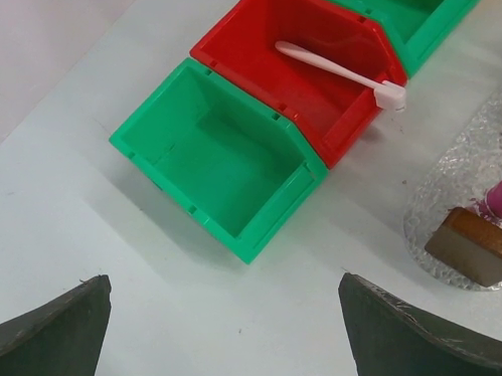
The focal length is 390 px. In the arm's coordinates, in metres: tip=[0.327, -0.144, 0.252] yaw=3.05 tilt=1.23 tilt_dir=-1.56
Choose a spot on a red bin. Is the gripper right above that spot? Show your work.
Red bin: at (251, 49)
Where the gripper would land: (296, 330)
Gap right in the picture ~ -0.029 m
Gap up in the picture ~ 0.314 m
Picture right, in the arm's axes = (cos(yaw), sin(yaw)) = (cos(3.05), sin(3.05)) = (-0.996, 0.091)
Picture up, in the arm's axes = (-sin(yaw), cos(yaw)) = (-0.091, -0.996)
Move = gap right * picture right + gap up * picture up = -0.029 * (-0.996, 0.091) + 0.314 * (-0.091, -0.996) = (0.000, -0.315) m
New position = tip + move = (0.327, -0.144) + (0.000, -0.315) = (0.327, -0.459) m
Length of the move = sqrt(0.000**2 + (-0.315)**2) = 0.315 m
Lined up (within 0.02 m)? 0.315 >= 0.02, so no
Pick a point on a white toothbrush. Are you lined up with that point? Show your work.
White toothbrush: at (314, 59)
Where the gripper would land: (296, 330)
Gap right in the picture ~ 0.041 m
Gap up in the picture ~ 0.274 m
Picture right, in the arm's axes = (cos(yaw), sin(yaw)) = (cos(3.05), sin(3.05)) = (-0.996, 0.091)
Picture up, in the arm's axes = (-sin(yaw), cos(yaw)) = (-0.091, -0.996)
Move = gap right * picture right + gap up * picture up = 0.041 * (-0.996, 0.091) + 0.274 * (-0.091, -0.996) = (-0.066, -0.269) m
New position = tip + move = (0.327, -0.144) + (-0.066, -0.269) = (0.261, -0.413) m
Length of the move = sqrt((-0.066)**2 + (-0.269)**2) = 0.277 m
Lined up (within 0.02 m)? 0.277 >= 0.02, so no
